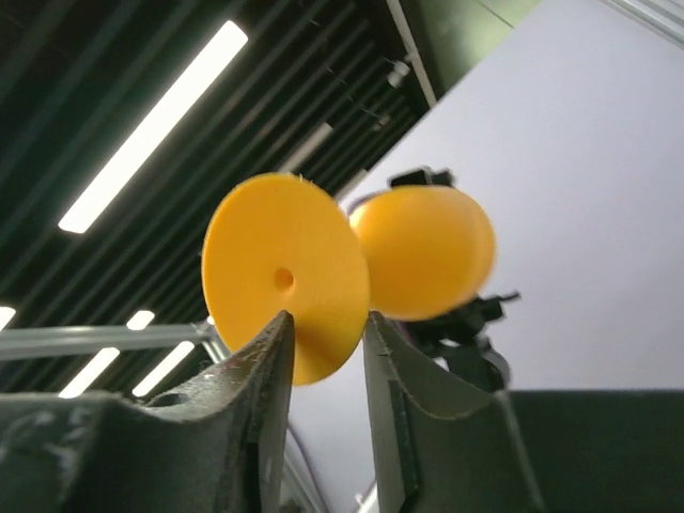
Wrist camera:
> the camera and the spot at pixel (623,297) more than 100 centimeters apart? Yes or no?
no
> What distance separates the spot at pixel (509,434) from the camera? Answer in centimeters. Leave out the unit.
3.7
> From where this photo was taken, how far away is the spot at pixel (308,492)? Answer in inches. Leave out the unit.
31.1
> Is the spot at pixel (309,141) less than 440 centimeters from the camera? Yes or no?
yes
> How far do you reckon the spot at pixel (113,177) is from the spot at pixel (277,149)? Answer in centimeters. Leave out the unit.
83.2
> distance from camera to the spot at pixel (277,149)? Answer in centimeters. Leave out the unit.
226.0
